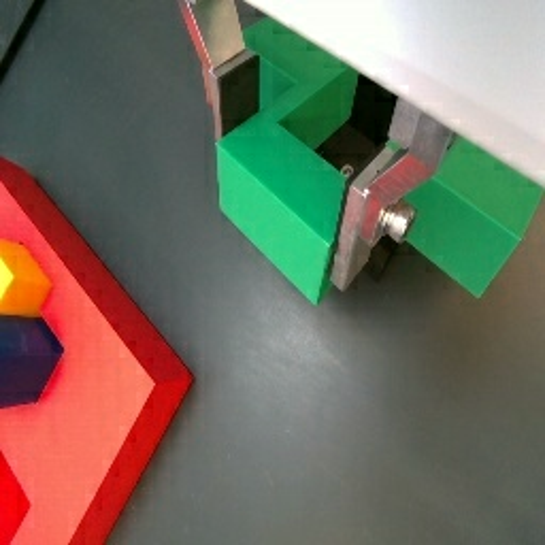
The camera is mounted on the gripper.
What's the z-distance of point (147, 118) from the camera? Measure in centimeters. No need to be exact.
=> 29 centimeters from the camera.
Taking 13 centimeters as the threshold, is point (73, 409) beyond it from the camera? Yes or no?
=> yes
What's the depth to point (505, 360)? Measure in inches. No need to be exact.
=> Depth: 8 inches.
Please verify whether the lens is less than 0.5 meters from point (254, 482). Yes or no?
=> yes
